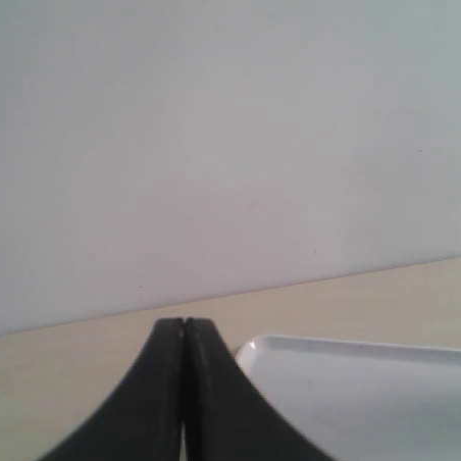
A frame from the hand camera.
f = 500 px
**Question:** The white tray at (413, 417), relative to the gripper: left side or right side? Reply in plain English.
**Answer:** The white tray at (413, 417)? right.

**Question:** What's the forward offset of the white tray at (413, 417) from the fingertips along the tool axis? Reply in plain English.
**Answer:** About 24.9 cm along the axis.

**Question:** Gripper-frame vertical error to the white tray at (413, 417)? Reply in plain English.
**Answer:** 23.8 cm down in the tool frame.

